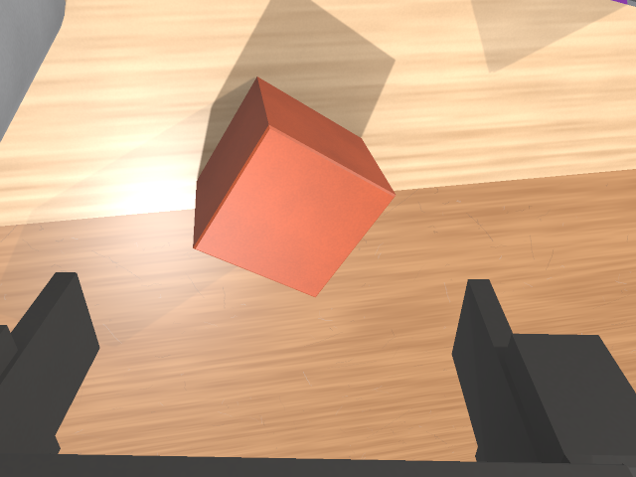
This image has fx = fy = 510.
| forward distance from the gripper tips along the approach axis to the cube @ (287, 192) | 0.065 meters |
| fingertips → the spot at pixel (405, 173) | 0.140 meters |
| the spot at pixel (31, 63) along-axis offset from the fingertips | 0.042 meters |
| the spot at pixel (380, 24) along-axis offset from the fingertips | 0.124 meters |
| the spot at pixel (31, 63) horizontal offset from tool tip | left 0.061 meters |
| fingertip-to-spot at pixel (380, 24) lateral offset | right 0.032 meters |
